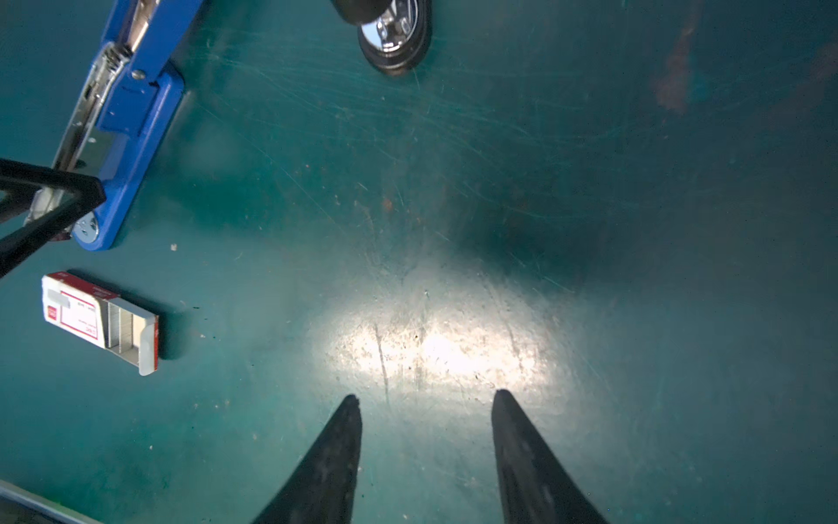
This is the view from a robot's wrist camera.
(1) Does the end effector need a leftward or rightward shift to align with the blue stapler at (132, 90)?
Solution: Left.
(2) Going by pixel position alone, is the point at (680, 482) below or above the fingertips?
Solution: Below.
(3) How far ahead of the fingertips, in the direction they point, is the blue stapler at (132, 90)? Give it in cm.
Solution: About 13.2 cm.
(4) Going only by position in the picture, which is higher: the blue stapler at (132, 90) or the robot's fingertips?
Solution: The blue stapler at (132, 90).
